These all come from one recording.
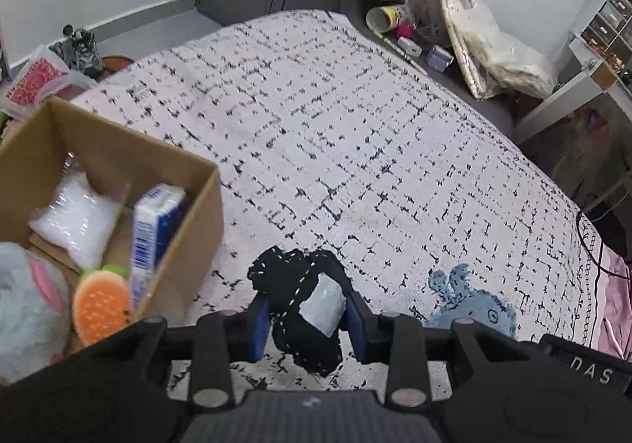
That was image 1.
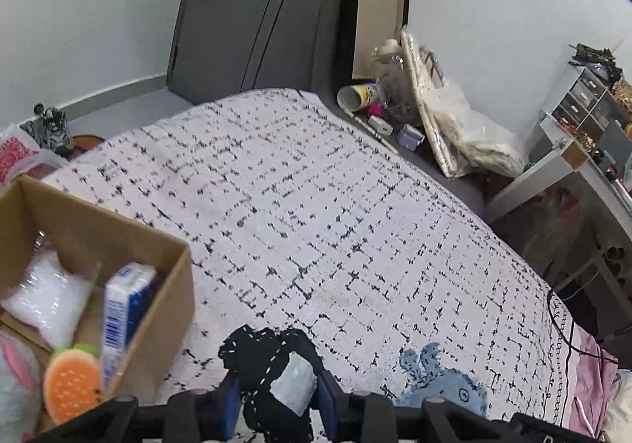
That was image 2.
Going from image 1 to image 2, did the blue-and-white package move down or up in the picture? down
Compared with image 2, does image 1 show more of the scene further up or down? down
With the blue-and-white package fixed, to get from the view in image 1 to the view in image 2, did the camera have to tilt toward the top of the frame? yes
